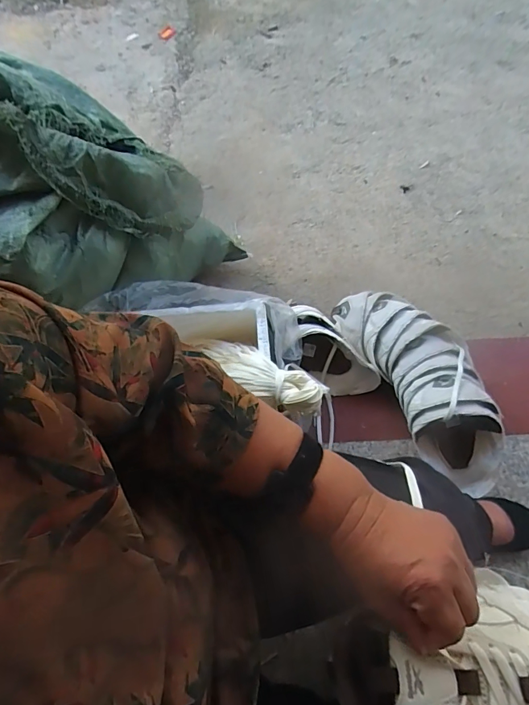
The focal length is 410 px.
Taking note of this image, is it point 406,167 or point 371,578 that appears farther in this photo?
point 406,167

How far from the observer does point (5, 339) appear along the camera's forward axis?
0.674 feet

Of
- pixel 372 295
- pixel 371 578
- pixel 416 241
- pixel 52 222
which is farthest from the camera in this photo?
pixel 416 241

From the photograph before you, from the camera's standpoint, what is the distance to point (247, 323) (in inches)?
31.98

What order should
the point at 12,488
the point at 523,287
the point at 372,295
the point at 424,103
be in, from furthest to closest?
the point at 424,103 > the point at 523,287 > the point at 372,295 > the point at 12,488

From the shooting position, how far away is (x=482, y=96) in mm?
1547

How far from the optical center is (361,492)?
32.2 cm

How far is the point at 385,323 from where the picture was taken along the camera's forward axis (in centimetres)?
82.2

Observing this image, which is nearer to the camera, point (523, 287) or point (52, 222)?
point (52, 222)

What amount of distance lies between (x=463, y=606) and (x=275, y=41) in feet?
7.12

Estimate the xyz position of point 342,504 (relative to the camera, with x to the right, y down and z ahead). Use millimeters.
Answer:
(59, 115, 309)

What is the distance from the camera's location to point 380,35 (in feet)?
5.84

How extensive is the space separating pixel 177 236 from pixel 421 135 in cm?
102.6

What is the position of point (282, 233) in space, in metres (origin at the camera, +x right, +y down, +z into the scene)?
(0.053, -0.338, 1.168)

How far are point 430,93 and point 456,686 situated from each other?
1849mm

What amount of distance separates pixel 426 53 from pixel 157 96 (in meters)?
1.15

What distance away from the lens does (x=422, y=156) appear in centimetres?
134.8

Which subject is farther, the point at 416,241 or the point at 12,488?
the point at 416,241

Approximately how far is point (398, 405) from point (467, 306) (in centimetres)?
36.3

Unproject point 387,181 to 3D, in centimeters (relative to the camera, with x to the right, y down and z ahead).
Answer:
(38.8, -53.9, 129.3)

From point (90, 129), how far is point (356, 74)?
1305mm

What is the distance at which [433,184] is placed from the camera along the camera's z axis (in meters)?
1.28

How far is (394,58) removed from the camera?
1711mm
